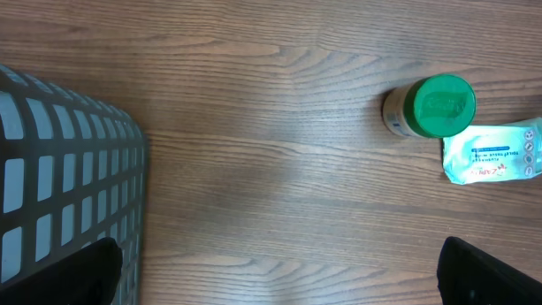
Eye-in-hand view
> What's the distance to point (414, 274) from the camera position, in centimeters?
39.4 centimeters
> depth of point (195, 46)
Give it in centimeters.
37.1 centimeters
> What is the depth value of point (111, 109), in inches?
11.7 inches
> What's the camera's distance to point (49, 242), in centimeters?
17.7 centimeters
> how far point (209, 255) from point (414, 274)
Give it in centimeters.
28.3 centimeters
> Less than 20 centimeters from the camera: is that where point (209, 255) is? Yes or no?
no
